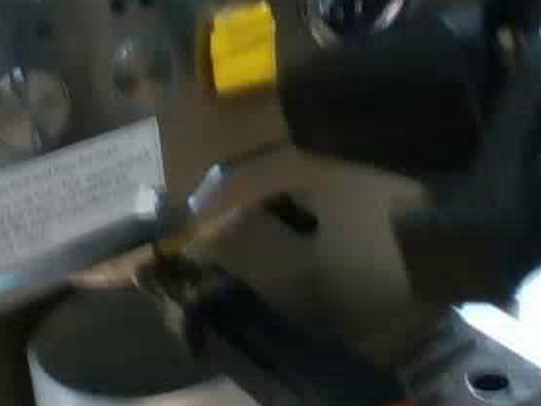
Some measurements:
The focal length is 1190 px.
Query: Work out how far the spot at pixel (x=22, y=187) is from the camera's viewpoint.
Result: 28.5 cm
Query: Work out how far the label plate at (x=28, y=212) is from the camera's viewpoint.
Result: 28.8 cm
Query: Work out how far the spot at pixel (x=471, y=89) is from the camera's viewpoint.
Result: 27.4 cm
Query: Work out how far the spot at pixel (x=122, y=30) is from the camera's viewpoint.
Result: 28.7 cm
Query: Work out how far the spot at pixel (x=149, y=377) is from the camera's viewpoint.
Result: 39.0 cm
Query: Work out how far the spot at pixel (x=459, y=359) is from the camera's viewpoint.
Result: 55.0 cm
